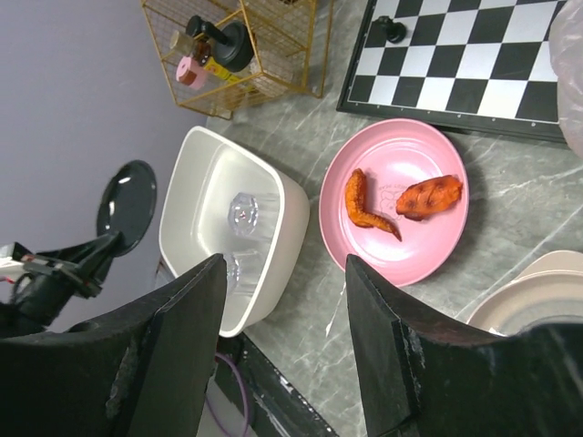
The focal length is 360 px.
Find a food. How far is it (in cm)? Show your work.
Position in the image: (432, 196)
Opposite edges: (396, 211), (461, 184)
Apparent span = sqrt((461 - 396)^2 + (211 - 184)^2) = 70 px
Physical span: about 7.6 cm
Distance = focal length * physical span / apparent span = 360 * 7.6 / 70 = 39.1 cm
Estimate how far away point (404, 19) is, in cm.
43.1
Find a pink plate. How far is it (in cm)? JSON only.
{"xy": [399, 152], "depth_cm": 44.1}
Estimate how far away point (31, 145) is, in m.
0.656
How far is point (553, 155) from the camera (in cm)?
32.5
